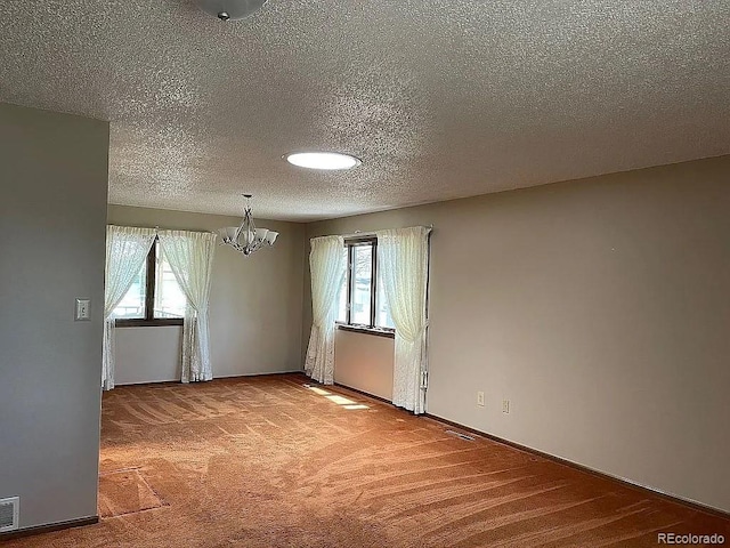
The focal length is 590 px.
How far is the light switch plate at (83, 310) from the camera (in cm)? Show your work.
Edge pixels: (82, 298), (82, 320)
True size ~ 11.8 cm
Size in pixels = 320 - 298 = 22 px
Depth = focal length * true size / size in pixels = 590 * 11.8 / 22 = 316.5 cm
